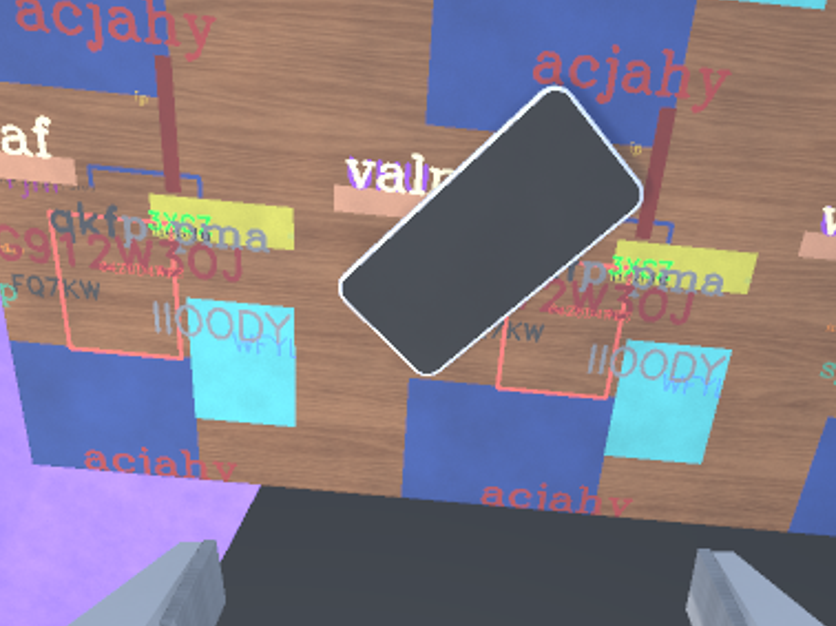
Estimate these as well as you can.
From the hand camera's perspective, point [489, 111] is offset from the gripper centerline by 5.7 cm up.
For the fingers to line up with the phone seen at [494, 233], the hand should shift 1.5 cm to the right.
Relative to the end effector, point [339, 257] falls on the left.
With respect to the gripper tips, the lateral displacement of point [489, 111] is 1.3 cm to the right.
For the fingertips to be even with the phone seen at [494, 233], the arm must advance 26.1 cm.
Point [489, 111] lies ahead of the gripper tips, along the gripper axis, by 27.0 cm.
Depth-wise, along the approach, point [339, 257] lies in front of the fingers by 27.1 cm.
